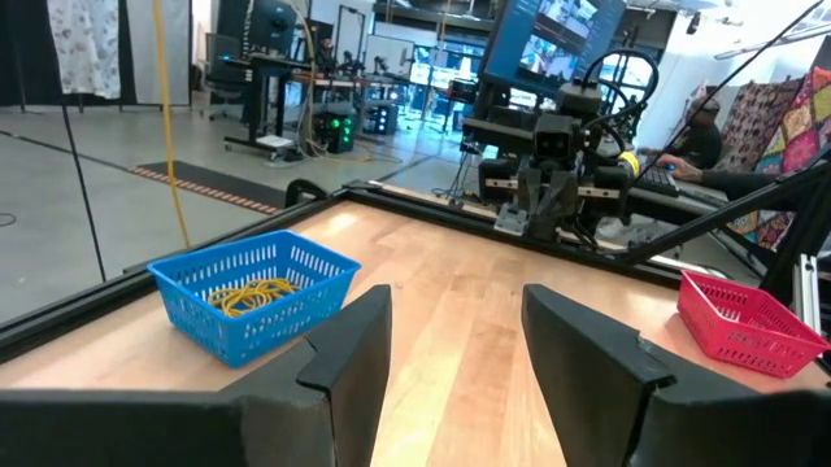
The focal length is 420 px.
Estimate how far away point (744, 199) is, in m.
0.621
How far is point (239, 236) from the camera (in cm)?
51.8
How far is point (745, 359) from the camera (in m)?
0.470
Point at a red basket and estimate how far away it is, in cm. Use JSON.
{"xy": [748, 331], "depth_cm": 45.5}
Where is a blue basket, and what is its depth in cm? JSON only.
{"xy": [275, 254], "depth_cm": 45.4}
